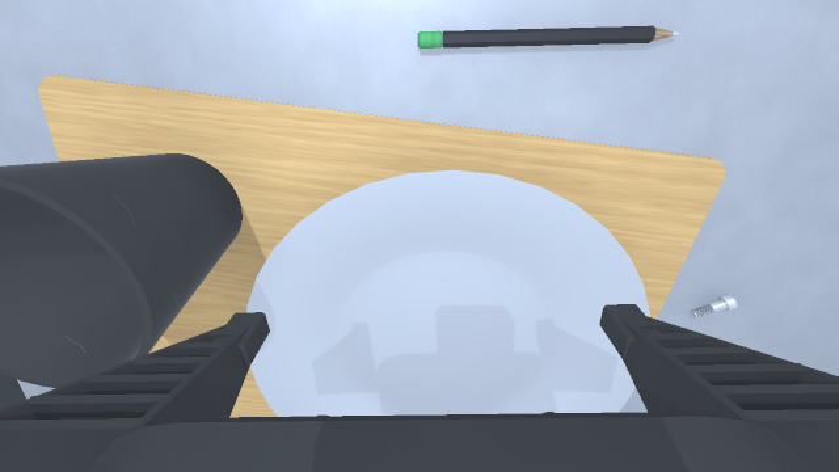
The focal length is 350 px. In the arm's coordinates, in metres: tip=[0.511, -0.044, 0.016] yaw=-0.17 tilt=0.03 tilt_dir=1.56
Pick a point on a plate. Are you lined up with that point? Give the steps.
Plate: pixel (443, 303)
Where the gripper would land: (430, 211)
Gap right in the image ≈ 0.007 m
Gap up in the image ≈ -0.068 m
Image right, in the arm's axes = (cos(yaw), sin(yaw)) = (cos(-0.17), sin(-0.17)) = (0.986, -0.169)
Image up, in the arm's axes = (-sin(yaw), cos(yaw)) = (0.169, 0.986)
Move = gap right × image right + gap up × image up = 0.007 × (0.986, -0.169) + (-0.068) × (0.169, 0.986) = (-0.005, -0.068) m
Target = tip + move = (0.511, -0.044) + (-0.005, -0.068) = (0.506, -0.112) m
Length of the move = √((-0.005)² + (-0.068)²) = 0.068 m
Lined up (within 0.02 m)? 0.068 ≥ 0.02, so no
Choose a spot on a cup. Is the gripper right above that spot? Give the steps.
Cup: pixel (78, 282)
Where the gripper would land: (430, 211)
Gap right in the image ≈ -0.172 m
Gap up in the image ≈ -0.017 m
Image right, in the arm's axes = (cos(yaw), sin(yaw)) = (cos(-0.17), sin(-0.17)) = (0.986, -0.169)
Image up, in the arm's axes = (-sin(yaw), cos(yaw)) = (0.169, 0.986)
Move = gap right × image right + gap up × image up = -0.172 × (0.986, -0.169) + (-0.017) × (0.169, 0.986) = (-0.172, 0.012) m
Target = tip + move = (0.511, -0.044) + (-0.172, 0.012) = (0.339, -0.032) m
Length of the move = √((-0.172)² + 0.012²) = 0.172 m
Lined up (within 0.02 m)? 0.172 ≥ 0.02, so no
